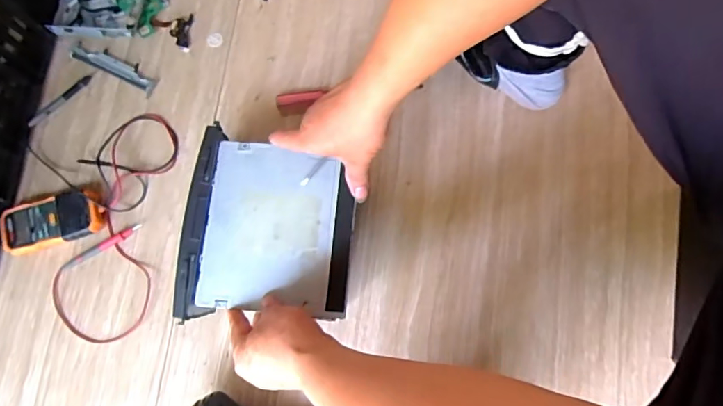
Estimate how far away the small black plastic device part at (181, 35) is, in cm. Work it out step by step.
Endpoints: (190, 13), (185, 52)
Real span: about 5.5 cm
Span in pixels = sqrt((190 - 185)^2 + (52 - 13)^2) = 39 px
Focal length: about 480 px
Depth = focal length * real span / span in pixels = 480 * 5.5 / 39 = 67.7 cm
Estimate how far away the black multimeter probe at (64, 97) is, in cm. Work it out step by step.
Endpoints: (27, 125), (92, 75)
Real span: about 11.0 cm
Span in pixels = sqrt((92 - 27)^2 + (125 - 75)^2) = 82 px
Depth = focal length * real span / span in pixels = 480 * 11.0 / 82 = 64.4 cm
